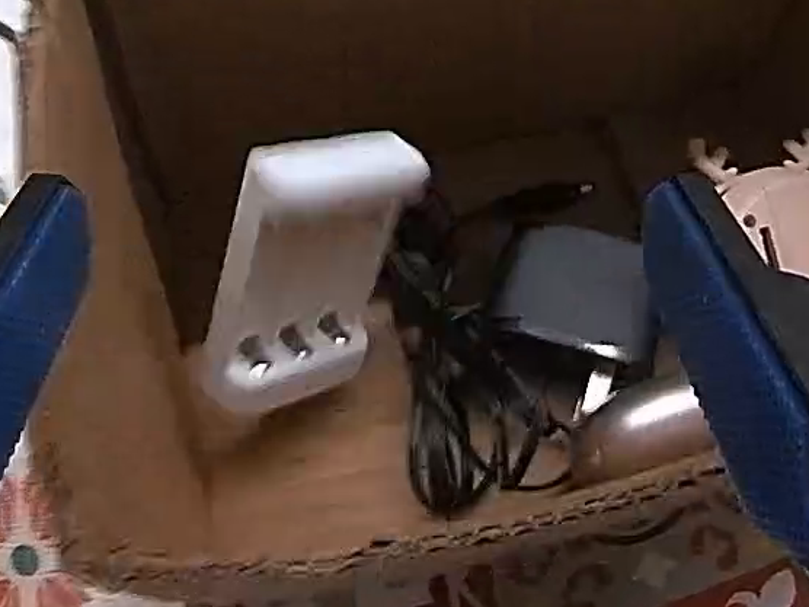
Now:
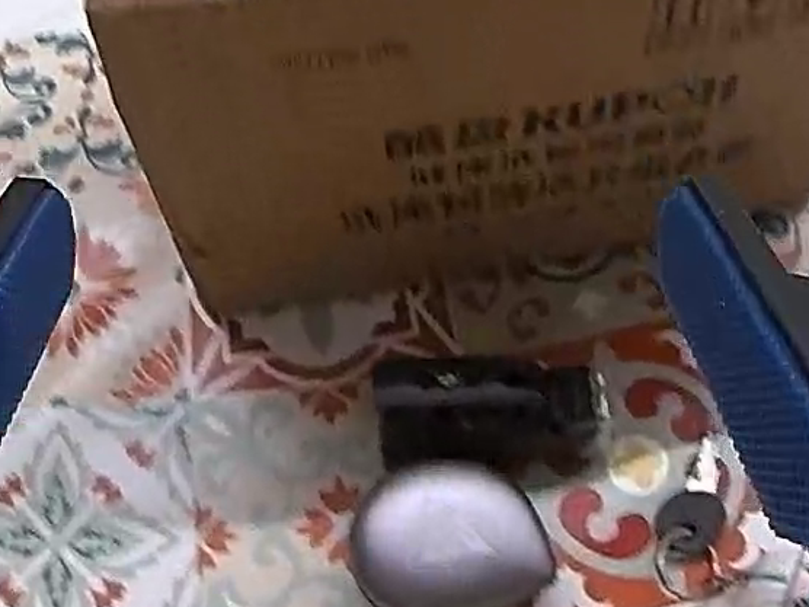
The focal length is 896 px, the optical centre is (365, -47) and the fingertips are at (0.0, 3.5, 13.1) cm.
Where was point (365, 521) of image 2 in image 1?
out of view
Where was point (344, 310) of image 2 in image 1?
[370, 594]
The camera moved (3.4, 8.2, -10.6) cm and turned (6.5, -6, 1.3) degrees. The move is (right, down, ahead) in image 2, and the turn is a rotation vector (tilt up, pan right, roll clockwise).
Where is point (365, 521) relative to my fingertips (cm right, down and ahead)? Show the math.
In image 1: out of view, so can't triangulate
Depth by eye: about 21.0 cm
Right of the camera: about 0.0 cm
Down from the camera: about 15.6 cm
Offset = (right, down, depth) - fingertips = (0.0, 15.6, 21.0) - (0.0, 3.5, 13.1) = (0.0, 12.1, 7.9) cm
Between the fingers? no
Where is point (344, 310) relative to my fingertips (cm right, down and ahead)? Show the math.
In image 1: (370, 594)
Lens distortion: too large to triangulate
Depth by eye: about 29.0 cm
Right of the camera: about -0.7 cm
Down from the camera: about 12.2 cm
Offset = (right, down, depth) - fingertips = (-0.7, 12.2, 29.0) - (0.0, 3.5, 13.1) = (-0.7, 8.7, 15.9) cm
Between the fingers? no
